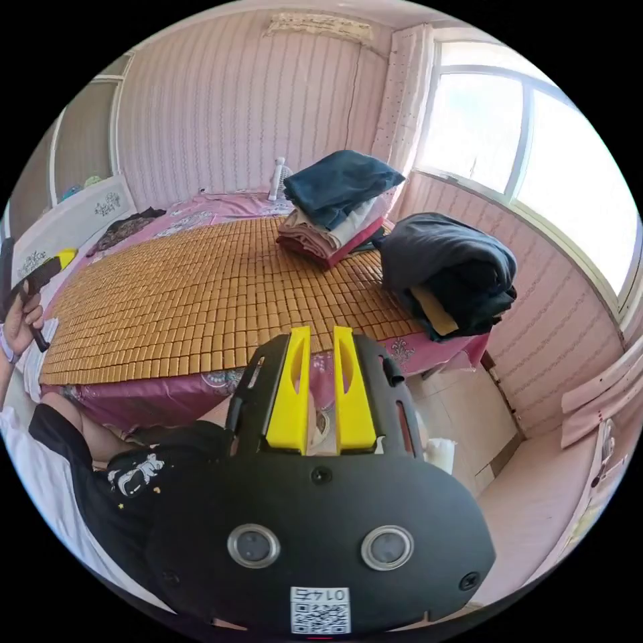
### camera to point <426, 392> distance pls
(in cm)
The camera sees point <426, 392> at a depth of 77.7 centimetres.

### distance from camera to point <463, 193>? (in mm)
Point <463, 193> appears at a camera distance of 769 millimetres.

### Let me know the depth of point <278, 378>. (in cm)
Along the camera's viewing axis, point <278, 378> is 8.1 centimetres out.

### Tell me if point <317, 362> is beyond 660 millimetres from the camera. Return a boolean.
False

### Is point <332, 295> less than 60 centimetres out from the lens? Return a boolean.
True

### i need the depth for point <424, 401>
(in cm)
Measured from the camera, point <424, 401> is 74.7 centimetres away.

